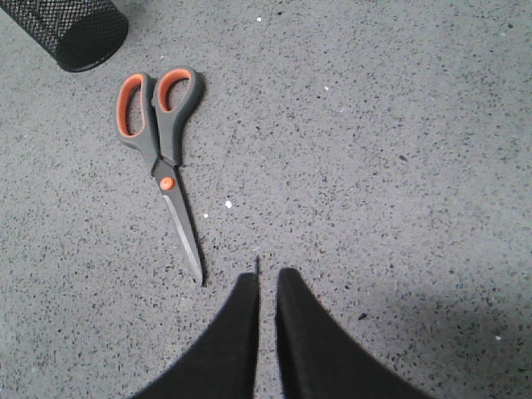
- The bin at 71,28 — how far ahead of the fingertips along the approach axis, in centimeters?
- The bin at 71,28: 31.4 centimeters.
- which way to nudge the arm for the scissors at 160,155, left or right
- My answer: left.
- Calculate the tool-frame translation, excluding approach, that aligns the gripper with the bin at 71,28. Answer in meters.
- The gripper should go 0.180 meters left and 0.078 meters up.
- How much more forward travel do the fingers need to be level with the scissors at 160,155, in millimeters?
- About 200 millimeters along the axis.
